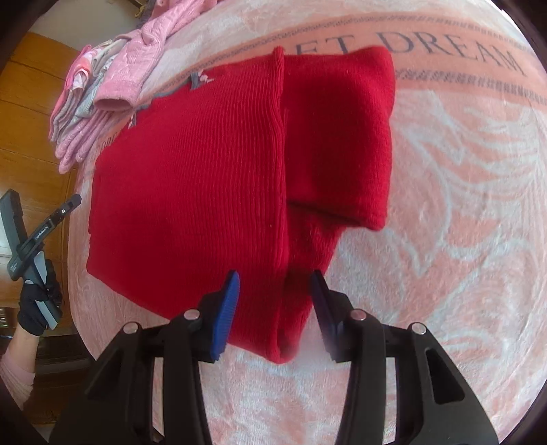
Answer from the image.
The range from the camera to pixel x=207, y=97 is 0.17m.
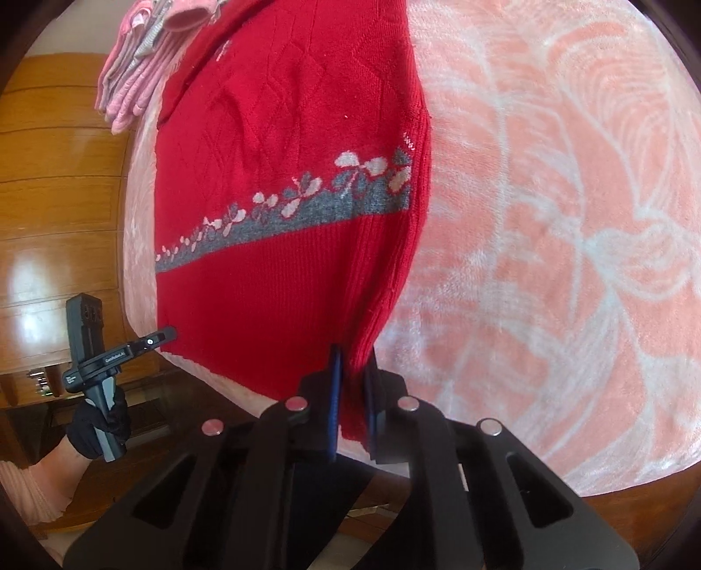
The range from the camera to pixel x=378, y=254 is 0.12m.
